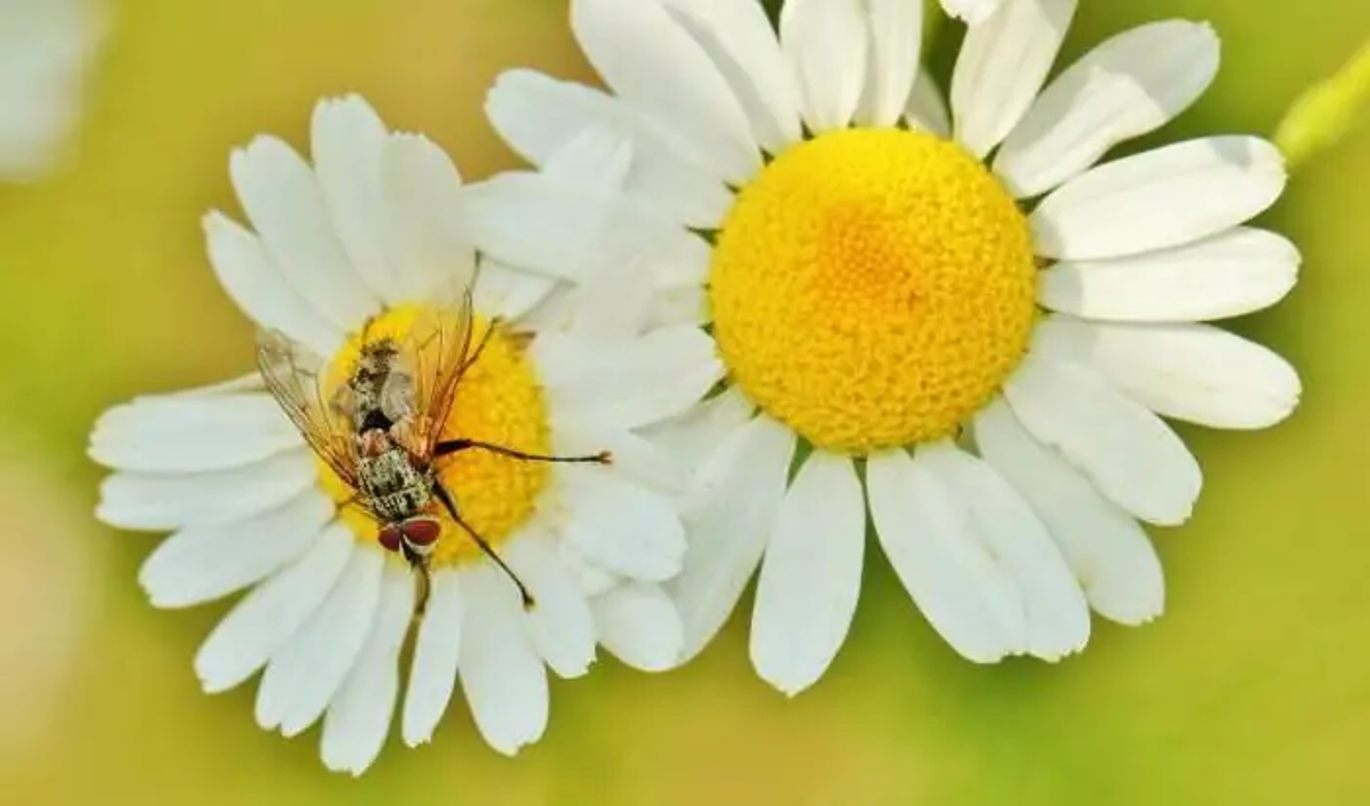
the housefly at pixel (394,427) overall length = 0.010 m
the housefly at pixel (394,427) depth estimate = 0.082 m
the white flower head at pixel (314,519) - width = 0.018 m
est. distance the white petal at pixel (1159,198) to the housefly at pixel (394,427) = 0.022 m
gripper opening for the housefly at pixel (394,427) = 0.006 m
